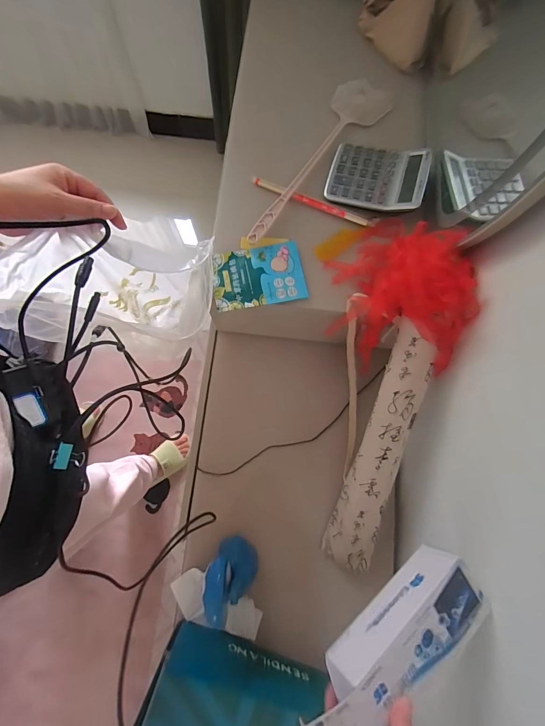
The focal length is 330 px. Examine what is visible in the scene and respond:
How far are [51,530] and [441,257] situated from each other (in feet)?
1.936

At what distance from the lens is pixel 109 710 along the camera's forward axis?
41.56 inches

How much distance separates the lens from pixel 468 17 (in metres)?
0.640

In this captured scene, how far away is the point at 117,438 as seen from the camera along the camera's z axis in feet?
4.210

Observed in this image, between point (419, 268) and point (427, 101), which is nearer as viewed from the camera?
point (419, 268)

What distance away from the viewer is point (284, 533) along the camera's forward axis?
0.651 meters

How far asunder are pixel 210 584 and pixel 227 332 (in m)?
0.464

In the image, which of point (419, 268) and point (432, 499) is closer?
point (419, 268)

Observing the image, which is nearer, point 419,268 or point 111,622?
point 419,268

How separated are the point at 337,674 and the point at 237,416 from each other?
0.443 metres

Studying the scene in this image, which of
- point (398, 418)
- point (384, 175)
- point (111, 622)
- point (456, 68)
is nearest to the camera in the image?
point (398, 418)

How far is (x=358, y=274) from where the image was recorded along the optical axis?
22.43 inches

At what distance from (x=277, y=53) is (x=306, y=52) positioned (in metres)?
0.070

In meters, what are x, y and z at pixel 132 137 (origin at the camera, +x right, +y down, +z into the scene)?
(-0.717, -1.151, 1.688)

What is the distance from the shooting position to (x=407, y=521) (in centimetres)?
68.0

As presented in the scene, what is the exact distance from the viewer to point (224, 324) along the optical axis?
28.33 inches

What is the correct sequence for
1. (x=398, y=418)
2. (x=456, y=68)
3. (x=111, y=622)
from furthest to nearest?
(x=111, y=622) → (x=456, y=68) → (x=398, y=418)

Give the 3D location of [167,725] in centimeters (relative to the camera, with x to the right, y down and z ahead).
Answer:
(-14.7, 50.7, 46.2)

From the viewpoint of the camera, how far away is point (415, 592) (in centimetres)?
38.6

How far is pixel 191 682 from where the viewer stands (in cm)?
48.6

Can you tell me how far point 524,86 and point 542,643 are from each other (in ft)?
3.173

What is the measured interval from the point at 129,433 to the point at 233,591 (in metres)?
0.942

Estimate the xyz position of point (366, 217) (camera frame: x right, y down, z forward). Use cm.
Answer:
(16.9, -26.4, 59.7)
